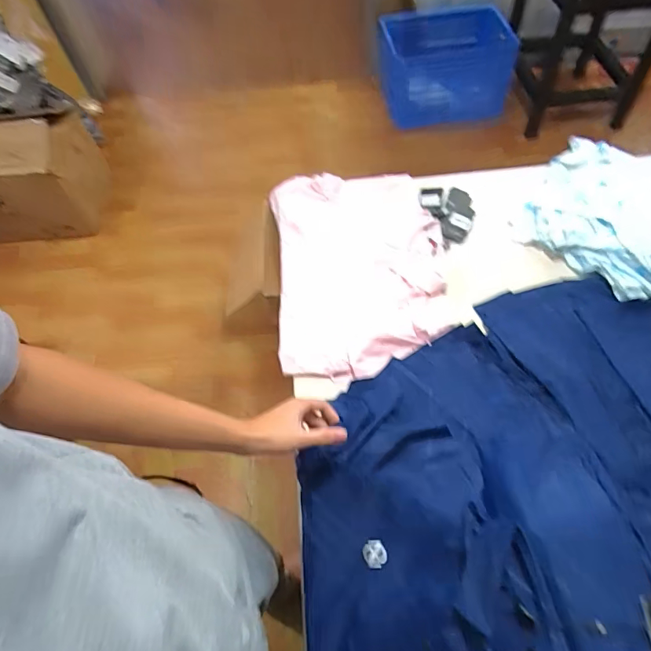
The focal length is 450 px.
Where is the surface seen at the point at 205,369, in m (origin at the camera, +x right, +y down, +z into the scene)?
(-0.446, 0.164, 1.744)

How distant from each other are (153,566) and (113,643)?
6.1cm

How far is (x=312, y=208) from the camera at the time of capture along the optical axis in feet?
3.266

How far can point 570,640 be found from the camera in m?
0.394

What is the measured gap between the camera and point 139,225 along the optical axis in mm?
2074

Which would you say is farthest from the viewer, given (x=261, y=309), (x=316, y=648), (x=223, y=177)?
(x=223, y=177)

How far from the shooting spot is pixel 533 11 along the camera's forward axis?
77.03 inches

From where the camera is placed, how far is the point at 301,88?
2411mm

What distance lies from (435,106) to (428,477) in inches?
80.74

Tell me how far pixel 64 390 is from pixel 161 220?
5.722 ft

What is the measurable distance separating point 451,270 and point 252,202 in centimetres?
118.0

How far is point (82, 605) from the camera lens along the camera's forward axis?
283 millimetres

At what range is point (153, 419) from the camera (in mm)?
518

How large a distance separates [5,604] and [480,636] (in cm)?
39.9

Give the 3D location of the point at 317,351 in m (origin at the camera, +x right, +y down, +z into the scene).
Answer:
(-0.011, 0.046, 0.814)

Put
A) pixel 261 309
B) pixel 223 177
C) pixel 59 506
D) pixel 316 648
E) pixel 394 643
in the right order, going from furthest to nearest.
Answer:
pixel 223 177 → pixel 261 309 → pixel 316 648 → pixel 394 643 → pixel 59 506

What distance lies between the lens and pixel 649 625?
40.0cm

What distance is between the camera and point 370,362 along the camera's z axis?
0.775m

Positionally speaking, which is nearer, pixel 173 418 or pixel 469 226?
pixel 173 418

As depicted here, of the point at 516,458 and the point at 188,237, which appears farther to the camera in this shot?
the point at 188,237

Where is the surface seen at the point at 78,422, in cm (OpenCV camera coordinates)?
(-25.4, 10.0, 48.9)

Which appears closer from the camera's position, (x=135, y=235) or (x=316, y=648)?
(x=316, y=648)

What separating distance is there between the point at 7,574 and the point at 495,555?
16.41 inches
